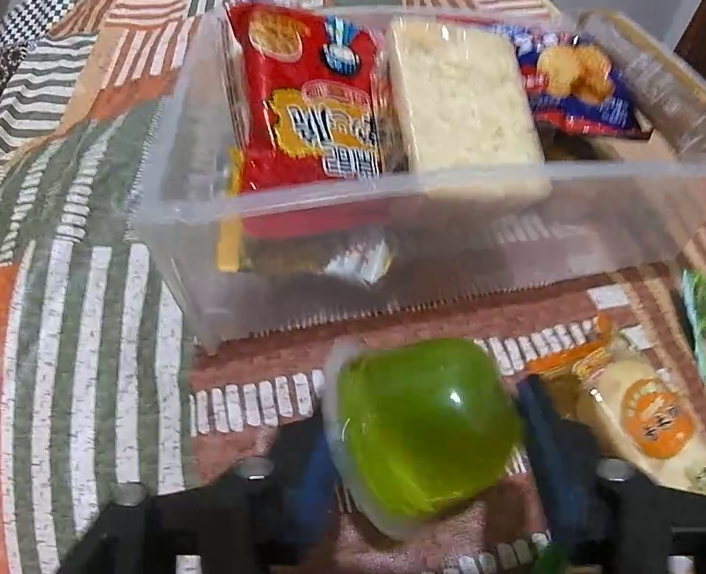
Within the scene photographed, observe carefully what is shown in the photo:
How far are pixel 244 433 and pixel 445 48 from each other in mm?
160

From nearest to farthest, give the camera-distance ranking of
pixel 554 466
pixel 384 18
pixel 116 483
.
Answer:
pixel 554 466, pixel 116 483, pixel 384 18

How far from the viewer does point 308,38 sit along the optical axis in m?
0.166

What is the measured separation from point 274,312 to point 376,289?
0.040 meters

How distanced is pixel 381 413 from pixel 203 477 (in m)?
0.085

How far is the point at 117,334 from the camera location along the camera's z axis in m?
0.184

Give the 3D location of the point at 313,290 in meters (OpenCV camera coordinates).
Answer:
(-0.014, 0.001, 0.157)

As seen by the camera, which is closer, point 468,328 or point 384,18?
point 468,328

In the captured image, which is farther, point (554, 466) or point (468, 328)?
point (468, 328)

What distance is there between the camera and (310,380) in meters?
0.160

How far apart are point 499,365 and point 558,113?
11.6 centimetres

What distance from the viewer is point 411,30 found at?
140 millimetres

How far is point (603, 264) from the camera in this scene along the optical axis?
0.600 ft

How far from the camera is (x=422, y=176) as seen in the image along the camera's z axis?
12.2 cm

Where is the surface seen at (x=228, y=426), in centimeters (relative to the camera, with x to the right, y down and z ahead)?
(-4.8, 5.1, 15.3)

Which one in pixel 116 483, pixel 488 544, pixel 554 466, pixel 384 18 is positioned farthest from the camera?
pixel 384 18

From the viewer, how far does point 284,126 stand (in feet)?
0.484

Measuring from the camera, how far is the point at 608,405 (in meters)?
0.125

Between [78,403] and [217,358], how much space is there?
0.074 m

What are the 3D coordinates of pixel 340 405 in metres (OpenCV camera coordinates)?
(-0.004, 0.029, 0.105)

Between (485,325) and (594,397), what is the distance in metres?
0.056

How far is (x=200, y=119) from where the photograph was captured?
161 millimetres

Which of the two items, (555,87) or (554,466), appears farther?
(555,87)
